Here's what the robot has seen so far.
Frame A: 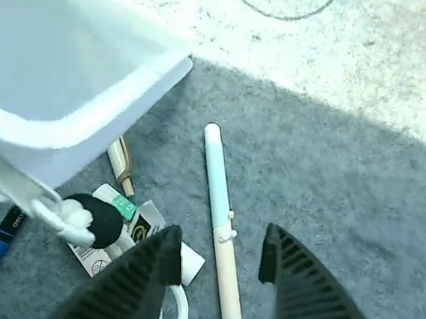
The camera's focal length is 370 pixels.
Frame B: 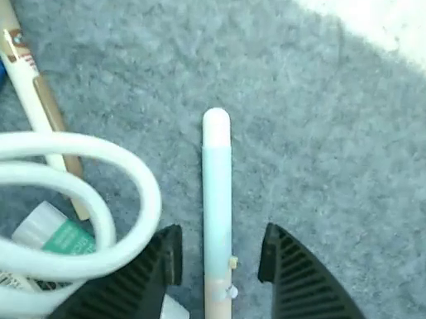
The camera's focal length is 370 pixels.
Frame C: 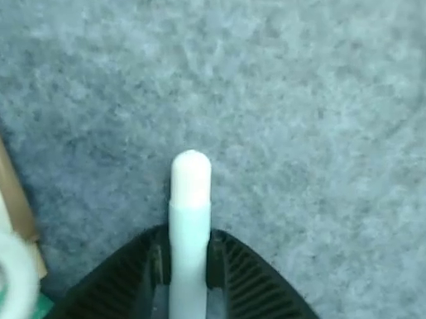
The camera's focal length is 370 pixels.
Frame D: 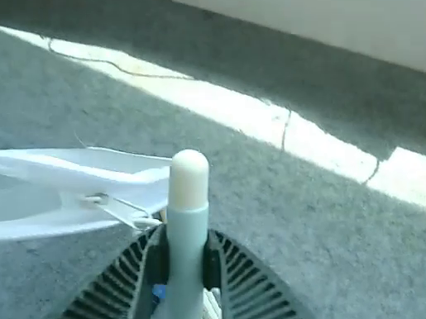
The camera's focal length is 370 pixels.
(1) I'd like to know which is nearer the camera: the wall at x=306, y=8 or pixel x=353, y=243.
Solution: pixel x=353, y=243
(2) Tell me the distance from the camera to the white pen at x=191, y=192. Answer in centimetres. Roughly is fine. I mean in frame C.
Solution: 11cm
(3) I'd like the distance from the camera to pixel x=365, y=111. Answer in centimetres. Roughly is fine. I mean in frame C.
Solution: 11cm
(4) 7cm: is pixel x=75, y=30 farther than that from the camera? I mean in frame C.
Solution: yes
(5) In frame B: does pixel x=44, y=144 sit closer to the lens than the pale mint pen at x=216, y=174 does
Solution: yes
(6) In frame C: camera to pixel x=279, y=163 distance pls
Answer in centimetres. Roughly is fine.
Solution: 11cm
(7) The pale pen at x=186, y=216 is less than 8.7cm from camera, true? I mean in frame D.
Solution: no
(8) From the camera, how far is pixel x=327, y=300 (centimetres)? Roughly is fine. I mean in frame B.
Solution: 9cm
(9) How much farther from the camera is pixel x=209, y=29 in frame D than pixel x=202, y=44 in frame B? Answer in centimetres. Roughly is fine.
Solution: 32cm
